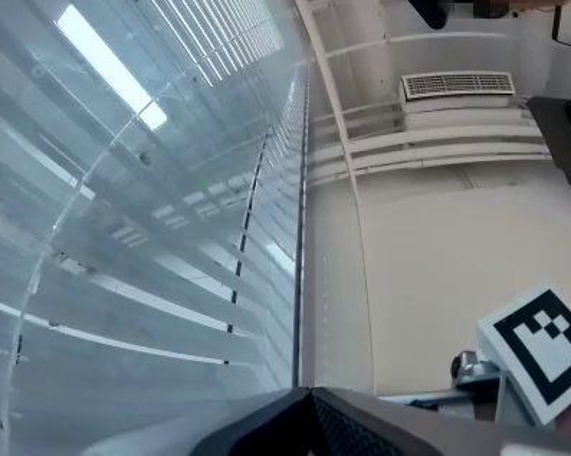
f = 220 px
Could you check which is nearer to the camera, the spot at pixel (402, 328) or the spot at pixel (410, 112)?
the spot at pixel (402, 328)
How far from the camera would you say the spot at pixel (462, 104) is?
about 1.34 m
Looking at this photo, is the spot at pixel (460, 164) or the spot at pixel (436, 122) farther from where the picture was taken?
the spot at pixel (460, 164)
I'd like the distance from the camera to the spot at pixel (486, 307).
about 1.07 m
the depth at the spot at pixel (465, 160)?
about 1.52 m
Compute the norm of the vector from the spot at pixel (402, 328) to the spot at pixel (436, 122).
about 1.59 m
